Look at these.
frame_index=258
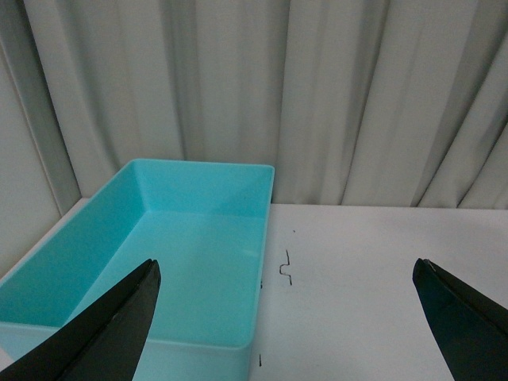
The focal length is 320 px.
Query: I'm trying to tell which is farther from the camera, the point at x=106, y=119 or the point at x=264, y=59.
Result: the point at x=106, y=119
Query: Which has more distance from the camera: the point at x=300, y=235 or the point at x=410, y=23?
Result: the point at x=300, y=235
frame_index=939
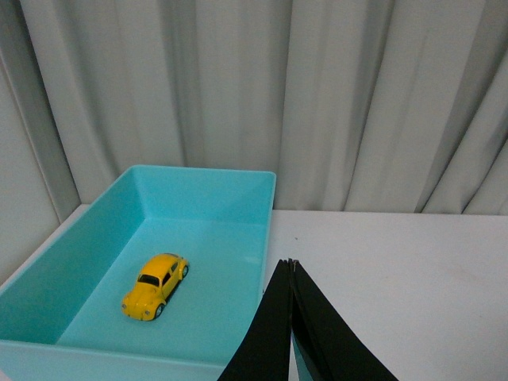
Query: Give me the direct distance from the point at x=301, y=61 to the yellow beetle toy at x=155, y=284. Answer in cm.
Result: ~35.2 centimeters
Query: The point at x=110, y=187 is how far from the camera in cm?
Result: ~46.0 centimeters
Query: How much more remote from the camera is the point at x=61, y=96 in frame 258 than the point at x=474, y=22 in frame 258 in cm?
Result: ~7.9 centimeters
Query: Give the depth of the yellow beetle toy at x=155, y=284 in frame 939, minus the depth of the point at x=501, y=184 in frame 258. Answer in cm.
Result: -18.4 centimeters
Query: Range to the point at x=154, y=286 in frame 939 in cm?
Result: ~38.2 centimeters
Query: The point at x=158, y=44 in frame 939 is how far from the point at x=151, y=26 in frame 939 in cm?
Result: ~2.2 centimeters
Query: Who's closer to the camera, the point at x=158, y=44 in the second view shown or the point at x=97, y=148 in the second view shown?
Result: the point at x=158, y=44 in the second view shown
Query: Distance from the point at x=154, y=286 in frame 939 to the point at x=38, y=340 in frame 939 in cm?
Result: ~12.7 centimeters
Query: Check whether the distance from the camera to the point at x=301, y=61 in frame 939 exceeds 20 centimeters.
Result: yep
